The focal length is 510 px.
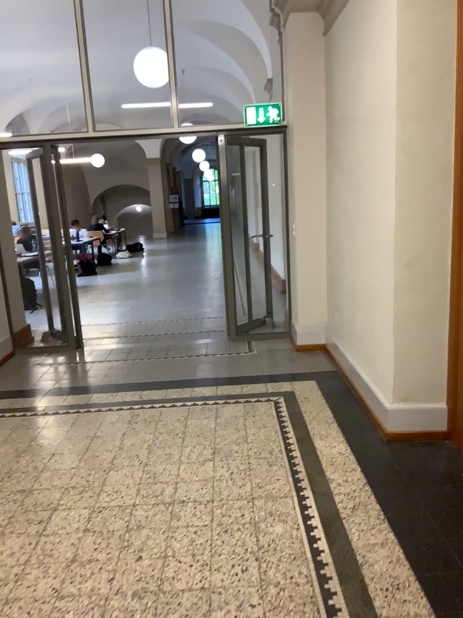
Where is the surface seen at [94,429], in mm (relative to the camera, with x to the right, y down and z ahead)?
(-926, 865, 3496)

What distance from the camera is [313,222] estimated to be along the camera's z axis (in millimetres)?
4805

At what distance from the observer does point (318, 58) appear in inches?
180

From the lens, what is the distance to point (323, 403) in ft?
12.2

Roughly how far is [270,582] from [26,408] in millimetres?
2588

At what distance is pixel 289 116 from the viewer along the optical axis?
4.73 m

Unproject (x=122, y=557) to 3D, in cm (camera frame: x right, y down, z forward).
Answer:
(-46, 110, 222)

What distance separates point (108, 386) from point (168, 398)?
62 centimetres

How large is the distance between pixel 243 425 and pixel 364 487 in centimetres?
102

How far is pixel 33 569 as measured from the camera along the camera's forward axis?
86.3 inches

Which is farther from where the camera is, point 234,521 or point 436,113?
point 436,113

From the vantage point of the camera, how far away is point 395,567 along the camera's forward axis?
2.06m

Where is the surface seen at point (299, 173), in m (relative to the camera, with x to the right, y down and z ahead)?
(0.63, -1.18, 4.75)

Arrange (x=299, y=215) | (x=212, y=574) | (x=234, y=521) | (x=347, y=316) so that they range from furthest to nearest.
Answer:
(x=299, y=215)
(x=347, y=316)
(x=234, y=521)
(x=212, y=574)

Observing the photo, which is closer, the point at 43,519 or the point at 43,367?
the point at 43,519

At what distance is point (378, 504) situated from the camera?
8.11 ft

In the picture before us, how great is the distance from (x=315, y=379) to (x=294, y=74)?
2.71m

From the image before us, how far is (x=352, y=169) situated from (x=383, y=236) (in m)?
1.00

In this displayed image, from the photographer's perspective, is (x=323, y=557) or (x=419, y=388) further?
(x=419, y=388)

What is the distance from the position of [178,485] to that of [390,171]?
207 cm

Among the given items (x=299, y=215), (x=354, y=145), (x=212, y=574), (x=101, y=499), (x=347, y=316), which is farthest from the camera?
(x=299, y=215)

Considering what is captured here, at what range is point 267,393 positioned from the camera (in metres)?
3.99

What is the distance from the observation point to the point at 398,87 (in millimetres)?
2748
